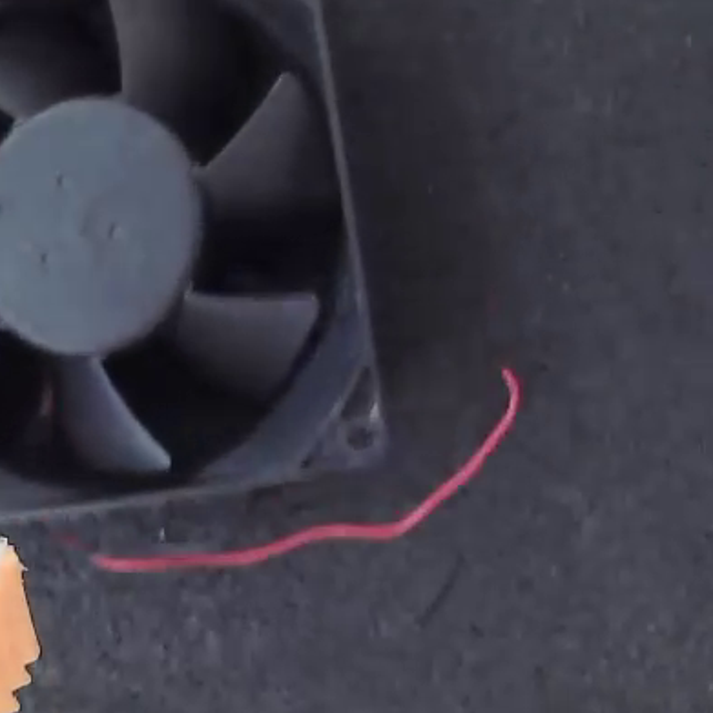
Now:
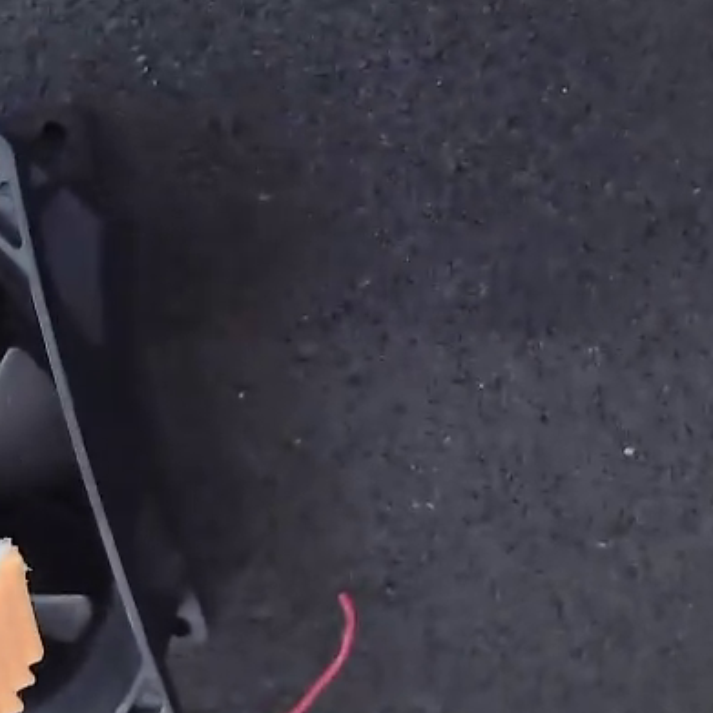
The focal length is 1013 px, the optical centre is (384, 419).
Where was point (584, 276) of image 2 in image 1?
[679, 111]
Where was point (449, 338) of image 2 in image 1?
[587, 151]
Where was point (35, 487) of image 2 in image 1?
[274, 213]
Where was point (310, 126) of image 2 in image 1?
out of view
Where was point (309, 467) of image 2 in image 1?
[480, 255]
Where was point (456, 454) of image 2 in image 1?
[595, 247]
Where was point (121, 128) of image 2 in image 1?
out of view
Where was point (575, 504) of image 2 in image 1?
[688, 295]
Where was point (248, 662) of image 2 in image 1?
[416, 453]
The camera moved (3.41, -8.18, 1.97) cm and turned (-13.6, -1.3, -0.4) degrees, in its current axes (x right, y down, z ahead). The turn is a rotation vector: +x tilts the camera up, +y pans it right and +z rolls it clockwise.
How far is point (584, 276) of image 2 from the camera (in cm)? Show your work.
Same point in image 1: (679, 111)
Lens distortion: too large to triangulate
Depth ≈ 14.4 cm
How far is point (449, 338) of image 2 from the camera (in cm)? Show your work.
Same point in image 1: (587, 151)
Lens distortion: too large to triangulate
Depth ≈ 14.8 cm
